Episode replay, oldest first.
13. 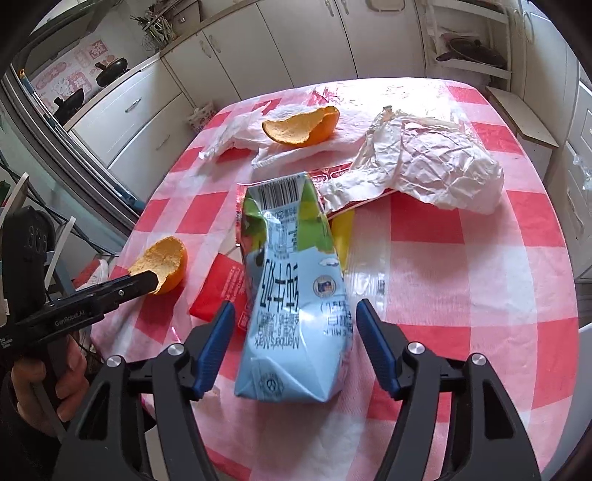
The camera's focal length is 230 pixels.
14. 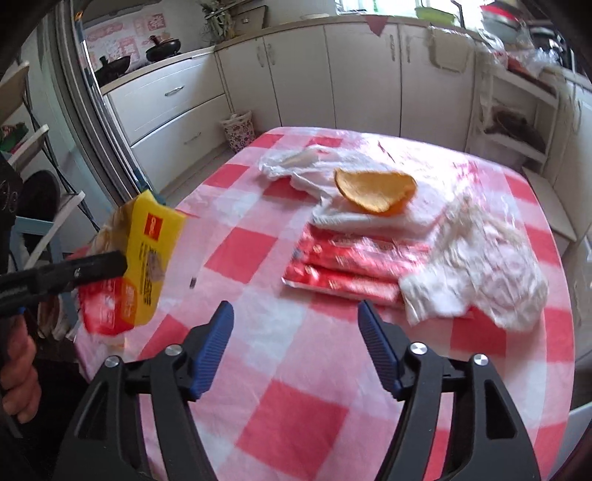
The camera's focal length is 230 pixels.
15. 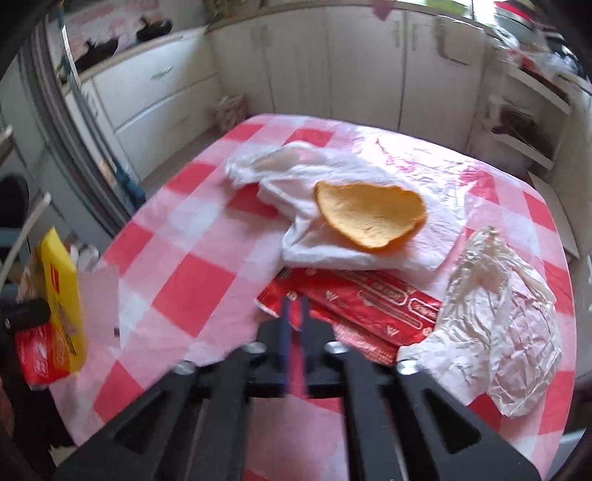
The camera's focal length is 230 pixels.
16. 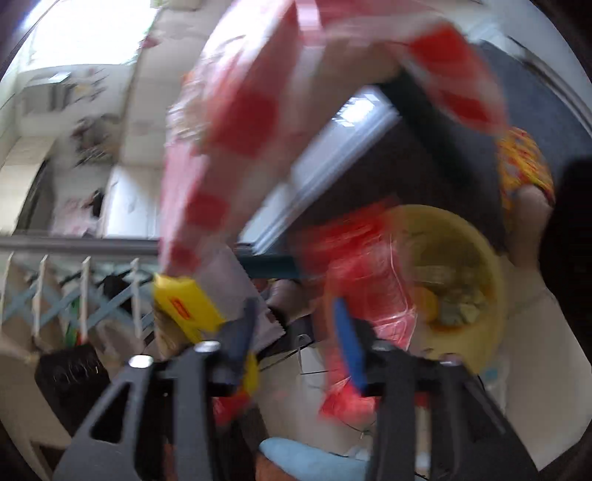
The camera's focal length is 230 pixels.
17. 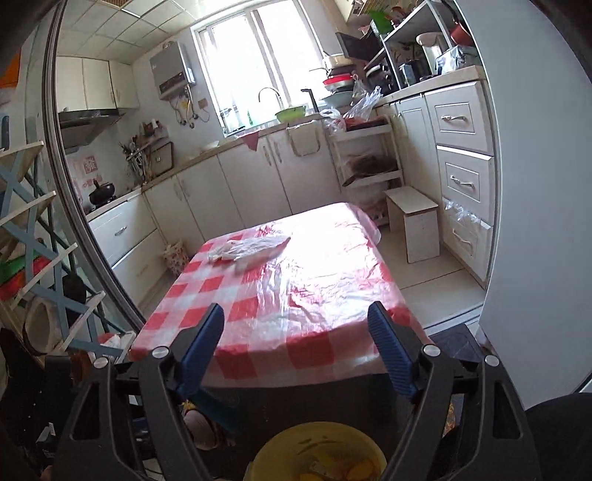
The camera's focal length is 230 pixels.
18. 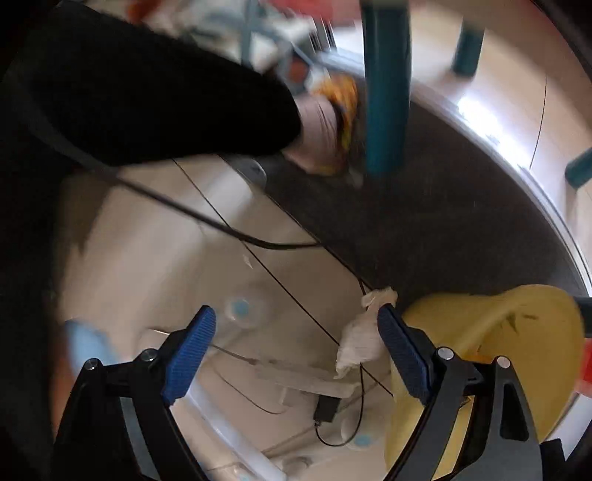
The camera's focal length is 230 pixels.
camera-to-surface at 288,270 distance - 40 centimeters.
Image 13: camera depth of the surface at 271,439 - 10 centimeters.
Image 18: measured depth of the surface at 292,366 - 36 centimeters.
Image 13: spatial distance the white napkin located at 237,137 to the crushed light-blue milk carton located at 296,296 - 24 centimeters.
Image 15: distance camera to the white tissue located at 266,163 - 22 centimeters.
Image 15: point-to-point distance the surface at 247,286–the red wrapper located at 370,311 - 9 centimeters.
